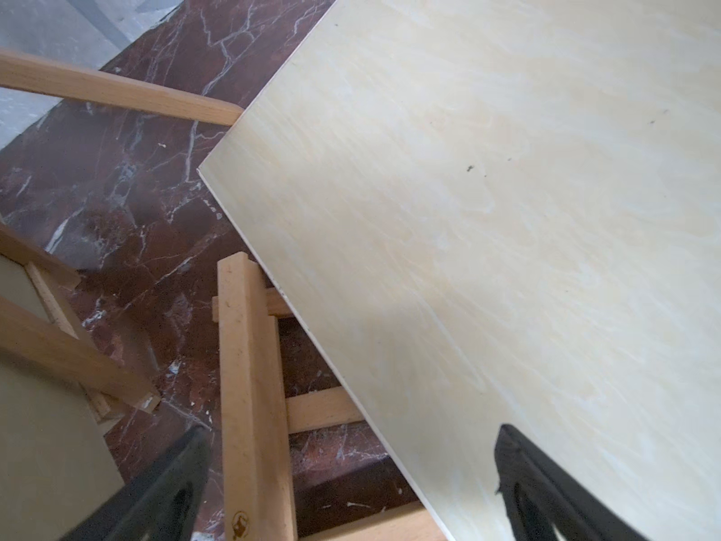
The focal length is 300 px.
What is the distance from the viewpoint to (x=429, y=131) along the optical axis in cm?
19.4

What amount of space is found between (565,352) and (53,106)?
582mm

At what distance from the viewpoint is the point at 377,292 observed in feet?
0.610

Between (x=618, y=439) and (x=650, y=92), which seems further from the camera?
(x=650, y=92)

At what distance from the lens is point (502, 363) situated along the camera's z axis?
156 mm

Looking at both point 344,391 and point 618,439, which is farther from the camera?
point 344,391

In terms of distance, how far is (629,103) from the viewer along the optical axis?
6.31 inches

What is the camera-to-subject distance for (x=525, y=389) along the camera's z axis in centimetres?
15.0

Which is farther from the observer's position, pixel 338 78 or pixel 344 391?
pixel 338 78

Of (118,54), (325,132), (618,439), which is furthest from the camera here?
(118,54)

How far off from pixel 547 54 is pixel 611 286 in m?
0.130

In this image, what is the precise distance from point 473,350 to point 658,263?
0.089m

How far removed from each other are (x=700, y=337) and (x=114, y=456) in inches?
14.78

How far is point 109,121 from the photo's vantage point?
0.328 meters

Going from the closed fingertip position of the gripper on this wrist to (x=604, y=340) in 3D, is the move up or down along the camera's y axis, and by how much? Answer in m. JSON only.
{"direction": "up", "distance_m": 0.020}

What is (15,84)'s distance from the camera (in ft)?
0.475

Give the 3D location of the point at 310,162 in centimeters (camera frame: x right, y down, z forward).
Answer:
(-3.8, -7.4, 22.4)

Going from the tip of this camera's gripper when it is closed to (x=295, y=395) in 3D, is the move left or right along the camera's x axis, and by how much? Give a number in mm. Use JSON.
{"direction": "left", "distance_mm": 42}

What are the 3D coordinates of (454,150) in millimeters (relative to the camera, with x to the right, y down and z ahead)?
(57, -68, 186)

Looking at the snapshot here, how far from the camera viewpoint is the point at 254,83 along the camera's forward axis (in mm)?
274

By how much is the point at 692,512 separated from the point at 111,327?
0.386 m

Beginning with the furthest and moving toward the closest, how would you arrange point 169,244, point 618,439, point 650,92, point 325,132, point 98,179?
point 98,179, point 169,244, point 325,132, point 650,92, point 618,439

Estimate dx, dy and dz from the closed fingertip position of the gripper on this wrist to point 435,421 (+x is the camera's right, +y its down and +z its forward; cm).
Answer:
(4.3, 2.6, 6.9)

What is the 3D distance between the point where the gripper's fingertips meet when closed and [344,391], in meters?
0.095

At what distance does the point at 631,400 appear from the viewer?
0.444 feet

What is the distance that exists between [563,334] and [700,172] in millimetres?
92

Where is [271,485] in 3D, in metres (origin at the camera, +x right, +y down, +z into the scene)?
(-0.045, 0.100, 0.149)
